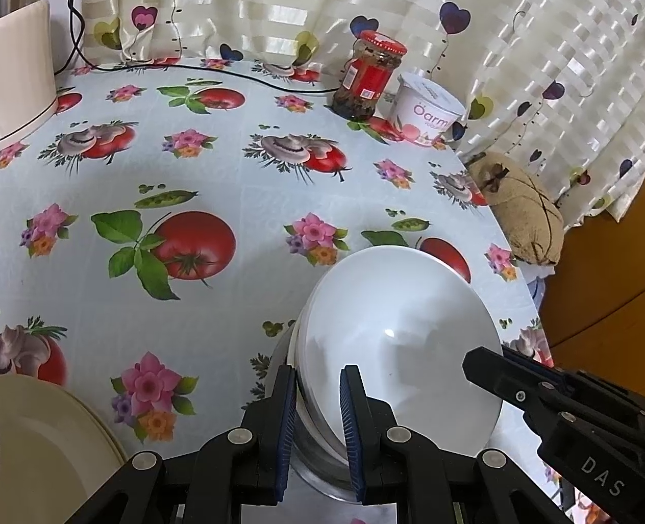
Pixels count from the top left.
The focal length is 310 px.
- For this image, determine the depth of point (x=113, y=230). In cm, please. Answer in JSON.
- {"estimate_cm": 21.3}
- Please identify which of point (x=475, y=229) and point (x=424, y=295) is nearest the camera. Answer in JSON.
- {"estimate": "point (x=424, y=295)"}
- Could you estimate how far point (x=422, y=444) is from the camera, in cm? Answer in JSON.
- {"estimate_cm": 6.9}
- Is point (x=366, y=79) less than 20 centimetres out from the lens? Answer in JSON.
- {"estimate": false}
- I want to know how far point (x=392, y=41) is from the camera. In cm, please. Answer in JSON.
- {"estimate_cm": 34.2}
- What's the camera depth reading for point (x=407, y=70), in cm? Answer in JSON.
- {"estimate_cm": 49.9}
